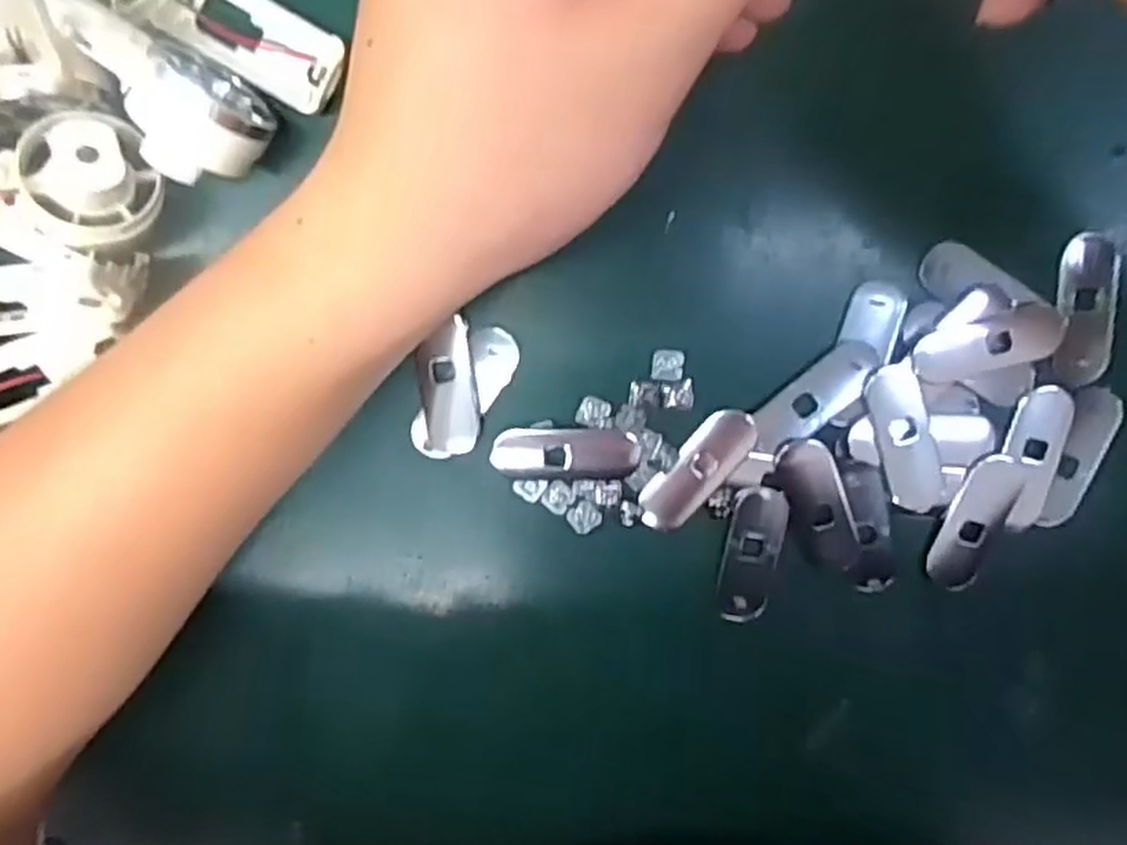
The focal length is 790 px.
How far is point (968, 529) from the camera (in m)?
0.28
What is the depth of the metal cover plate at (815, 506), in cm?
27.8
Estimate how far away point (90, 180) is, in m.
0.23
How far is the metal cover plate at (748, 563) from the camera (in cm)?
28.4
